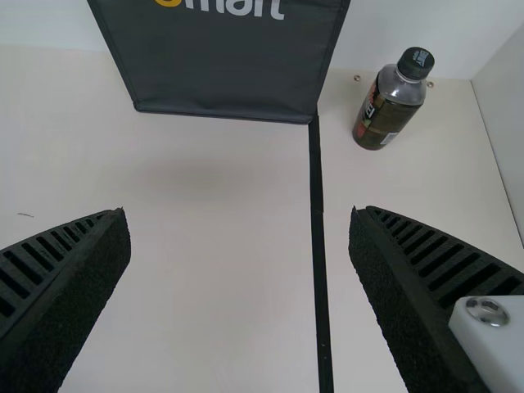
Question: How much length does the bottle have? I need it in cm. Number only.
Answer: 16.3

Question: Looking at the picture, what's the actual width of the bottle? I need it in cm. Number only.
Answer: 6.8

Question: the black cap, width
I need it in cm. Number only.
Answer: 4.0

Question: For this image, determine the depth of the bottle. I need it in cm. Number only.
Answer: 42.3

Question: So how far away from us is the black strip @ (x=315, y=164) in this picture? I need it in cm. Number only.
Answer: 50.9

